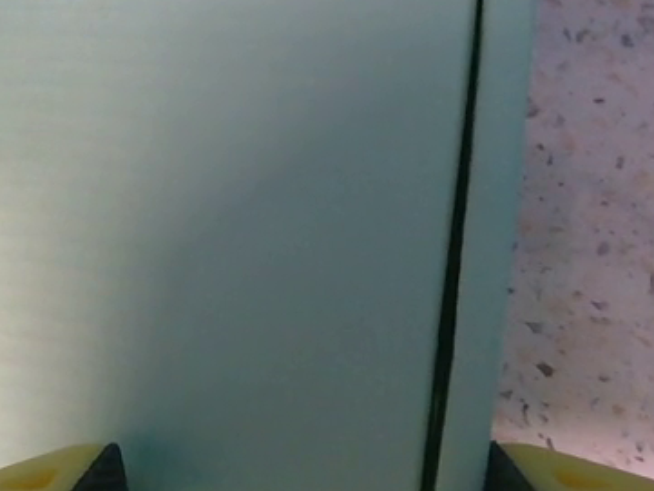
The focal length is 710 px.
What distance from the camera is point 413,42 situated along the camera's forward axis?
0.089 metres

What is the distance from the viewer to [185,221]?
0.095 m

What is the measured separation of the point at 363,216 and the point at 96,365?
0.139ft

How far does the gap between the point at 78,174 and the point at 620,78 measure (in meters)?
0.089

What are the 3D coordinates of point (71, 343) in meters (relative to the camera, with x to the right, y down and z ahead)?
(-0.036, 0.014, 0.098)

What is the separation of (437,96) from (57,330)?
0.199 feet

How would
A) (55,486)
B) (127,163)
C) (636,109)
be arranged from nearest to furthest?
(55,486)
(127,163)
(636,109)

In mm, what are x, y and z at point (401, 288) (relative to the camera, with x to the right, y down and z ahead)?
(9, 5, 89)

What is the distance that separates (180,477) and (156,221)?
3.4cm

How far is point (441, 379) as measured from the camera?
0.289ft

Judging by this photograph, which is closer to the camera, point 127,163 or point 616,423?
point 127,163

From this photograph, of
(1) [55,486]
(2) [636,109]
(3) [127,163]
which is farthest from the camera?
(2) [636,109]

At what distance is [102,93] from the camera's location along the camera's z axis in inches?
3.81

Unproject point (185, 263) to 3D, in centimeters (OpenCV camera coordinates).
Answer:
(-1.9, 0.2, 9.5)

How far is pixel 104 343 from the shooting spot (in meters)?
0.097

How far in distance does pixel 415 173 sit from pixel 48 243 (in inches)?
2.05

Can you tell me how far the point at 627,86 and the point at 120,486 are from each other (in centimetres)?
10.0

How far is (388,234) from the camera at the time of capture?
0.293 feet

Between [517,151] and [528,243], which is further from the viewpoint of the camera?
[528,243]

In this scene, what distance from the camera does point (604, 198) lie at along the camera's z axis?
0.122 m

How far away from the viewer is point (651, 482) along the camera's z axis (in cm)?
7.9

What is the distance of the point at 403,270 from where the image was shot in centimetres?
8.9
